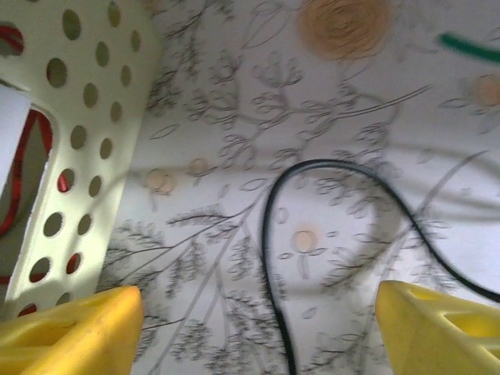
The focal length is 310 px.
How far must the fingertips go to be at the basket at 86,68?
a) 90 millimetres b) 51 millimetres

a

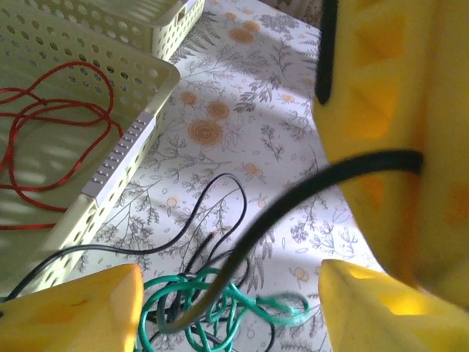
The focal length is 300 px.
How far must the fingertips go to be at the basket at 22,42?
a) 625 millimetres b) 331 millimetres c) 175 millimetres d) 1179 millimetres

b

